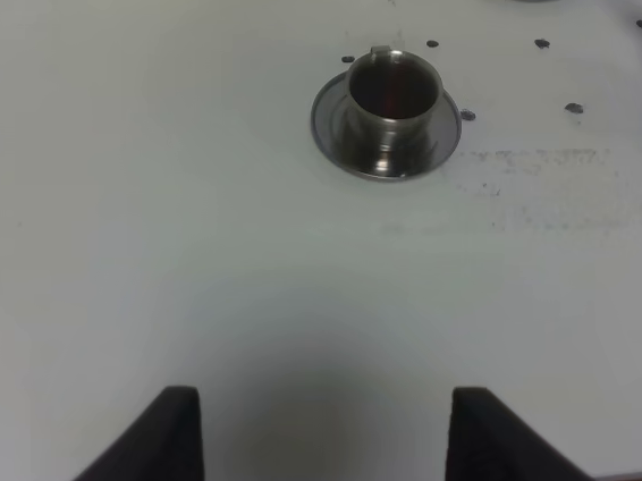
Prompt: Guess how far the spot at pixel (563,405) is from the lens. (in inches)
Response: ~12.1 inches.

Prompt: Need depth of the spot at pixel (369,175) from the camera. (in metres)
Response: ~0.372 metres.

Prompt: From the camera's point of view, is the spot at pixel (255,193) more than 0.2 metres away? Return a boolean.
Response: True

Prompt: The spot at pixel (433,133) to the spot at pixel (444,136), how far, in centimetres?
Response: ~0.7 centimetres.

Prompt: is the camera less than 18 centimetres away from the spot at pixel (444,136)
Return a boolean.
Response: False

